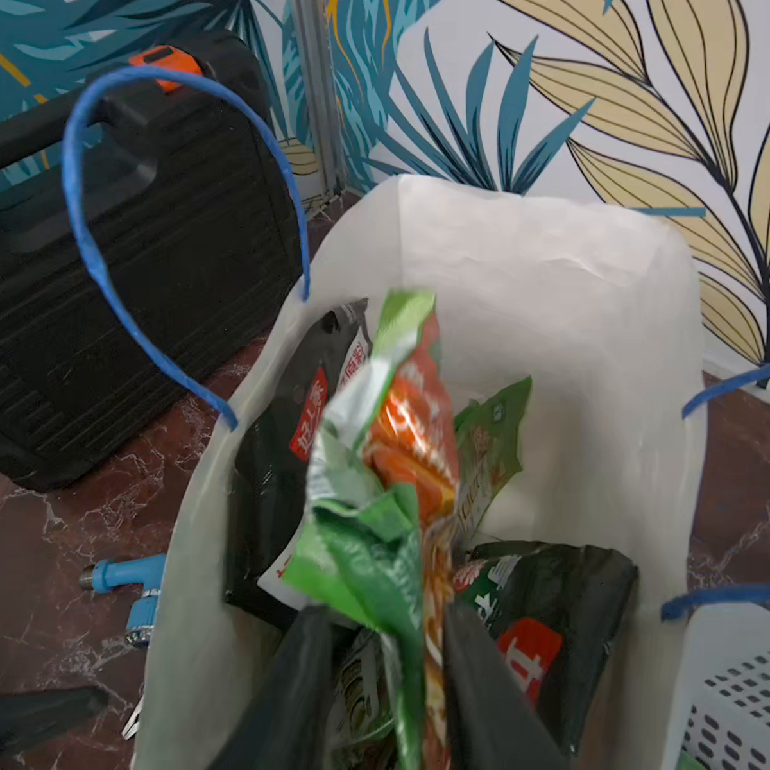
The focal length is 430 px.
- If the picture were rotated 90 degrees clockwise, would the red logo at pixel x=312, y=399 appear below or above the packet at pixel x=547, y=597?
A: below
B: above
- B
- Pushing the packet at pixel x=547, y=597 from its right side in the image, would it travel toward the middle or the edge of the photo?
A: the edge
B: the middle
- B
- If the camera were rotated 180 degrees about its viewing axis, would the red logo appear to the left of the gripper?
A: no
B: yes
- A
